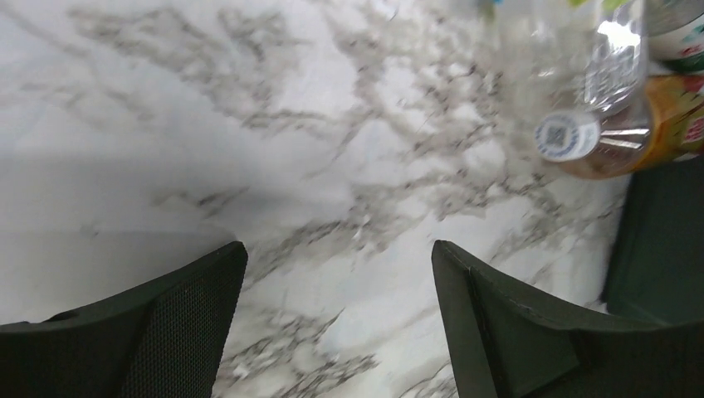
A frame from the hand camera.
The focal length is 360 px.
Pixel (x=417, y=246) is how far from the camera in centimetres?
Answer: 21.7 centimeters
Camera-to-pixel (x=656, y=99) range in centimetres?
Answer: 21.1 centimeters
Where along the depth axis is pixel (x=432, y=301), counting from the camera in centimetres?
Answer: 24.3 centimeters
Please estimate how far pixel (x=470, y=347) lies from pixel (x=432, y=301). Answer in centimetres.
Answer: 14.0 centimeters
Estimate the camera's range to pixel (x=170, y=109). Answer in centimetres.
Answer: 12.3 centimeters
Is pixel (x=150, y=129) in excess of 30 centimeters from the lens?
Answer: no
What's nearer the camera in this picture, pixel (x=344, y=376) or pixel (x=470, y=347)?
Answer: pixel (x=470, y=347)
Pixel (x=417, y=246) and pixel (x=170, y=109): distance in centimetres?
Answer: 15.0 centimeters
